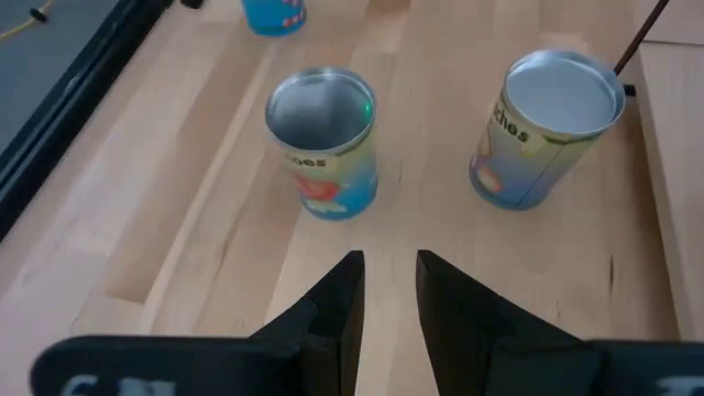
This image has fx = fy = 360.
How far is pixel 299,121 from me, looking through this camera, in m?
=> 0.212 m.
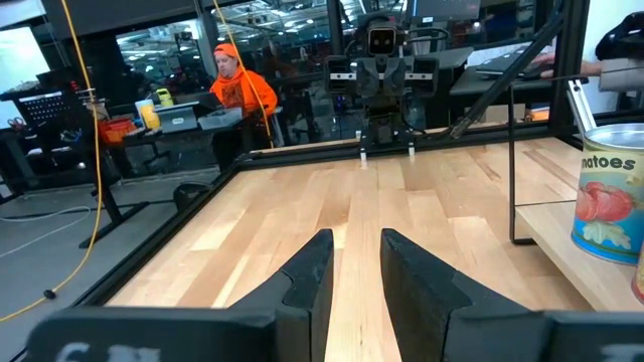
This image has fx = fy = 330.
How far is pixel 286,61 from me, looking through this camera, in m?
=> 3.370 m.
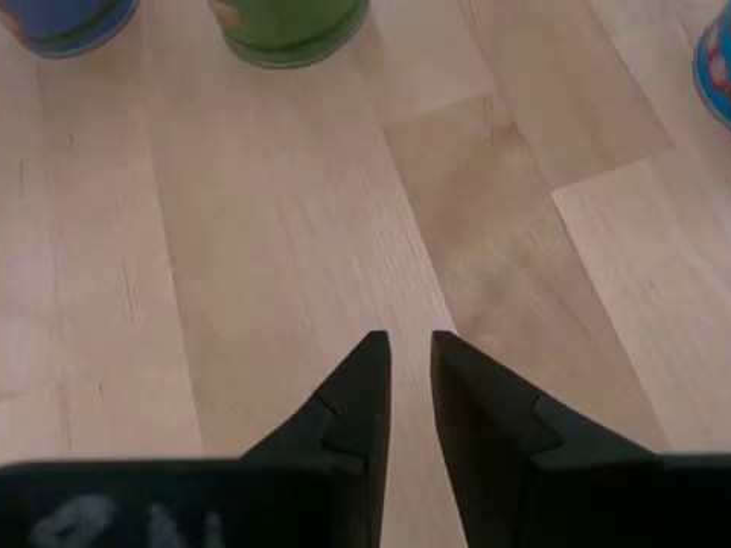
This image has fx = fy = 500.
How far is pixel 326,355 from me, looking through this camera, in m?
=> 0.168 m.
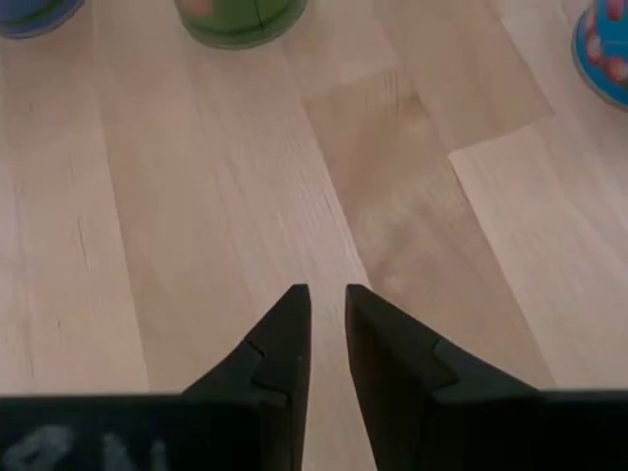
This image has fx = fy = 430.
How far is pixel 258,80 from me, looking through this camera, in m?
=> 0.195 m.
